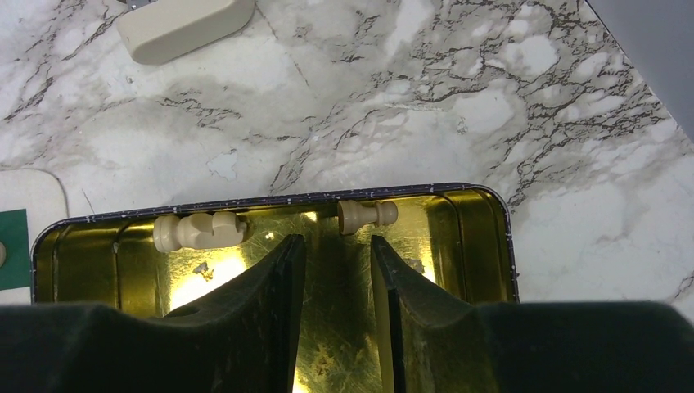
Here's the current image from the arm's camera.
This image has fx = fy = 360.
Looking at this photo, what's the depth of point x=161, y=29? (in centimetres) Around 15.8 centimetres
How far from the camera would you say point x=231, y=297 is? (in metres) Around 0.083 metres
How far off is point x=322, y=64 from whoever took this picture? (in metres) Around 0.186 metres
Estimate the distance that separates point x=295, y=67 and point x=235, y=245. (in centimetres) Around 9.5 centimetres
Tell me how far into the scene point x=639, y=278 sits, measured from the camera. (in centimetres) Around 19.0 centimetres
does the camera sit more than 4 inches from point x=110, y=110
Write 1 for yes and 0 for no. 1
